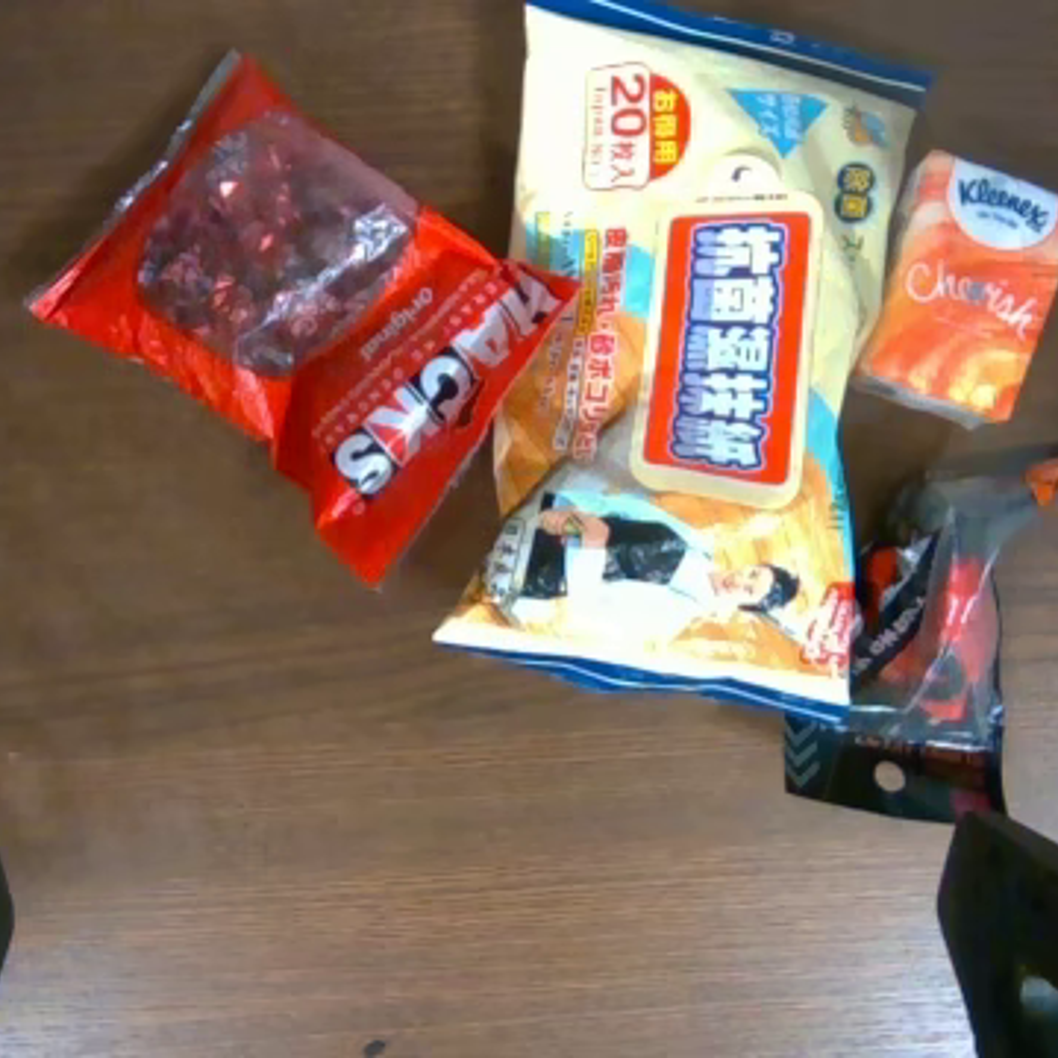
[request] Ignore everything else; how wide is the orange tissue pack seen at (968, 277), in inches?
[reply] 2 in.
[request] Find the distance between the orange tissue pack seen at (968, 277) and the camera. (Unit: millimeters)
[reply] 300 mm.
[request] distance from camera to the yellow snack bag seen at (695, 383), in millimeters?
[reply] 292 mm.
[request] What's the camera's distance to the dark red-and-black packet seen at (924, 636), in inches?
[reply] 12 in.
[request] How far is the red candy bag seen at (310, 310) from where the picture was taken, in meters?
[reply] 0.30 m.
